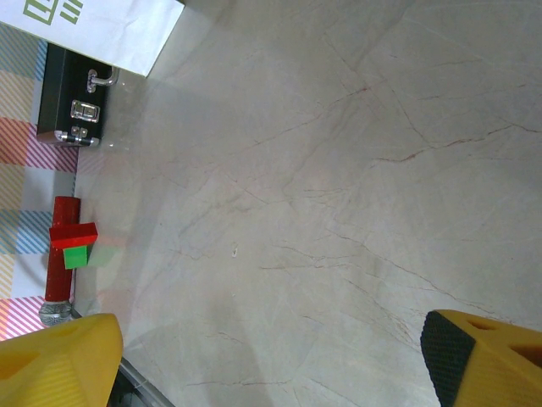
I'd like the distance from the camera to the spot at x=182, y=21.
Options: 38.4 cm | 26.9 cm
Answer: 38.4 cm
distance camera the spot at x=47, y=381
Options: 6.4 cm | 4.2 cm
Answer: 6.4 cm
Would you say the spot at x=405, y=297 lies more than 40 cm from where the camera is?
Options: No | Yes
Answer: No
Is the spot at x=301, y=51 nearer the camera than the spot at x=163, y=231 is?
Options: Yes | No
Answer: Yes
depth from camera for the spot at x=220, y=236
Options: 55.1 cm | 29.6 cm
Answer: 29.6 cm
Does the gap between the lens and the spot at x=308, y=104 exceed 10 cm?
Options: Yes | No
Answer: Yes
